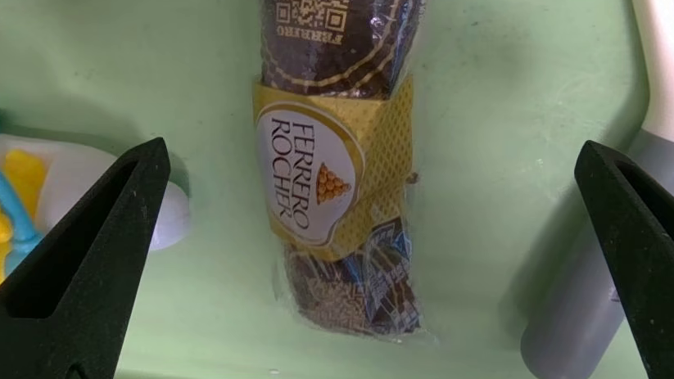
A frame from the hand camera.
the food seen at (x=332, y=130) or the peeler seen at (x=664, y=130) nearer camera: the food
farthest of pixel (x=202, y=344) and pixel (x=123, y=70): pixel (x=202, y=344)
distance camera to pixel (x=565, y=209): 0.17 metres
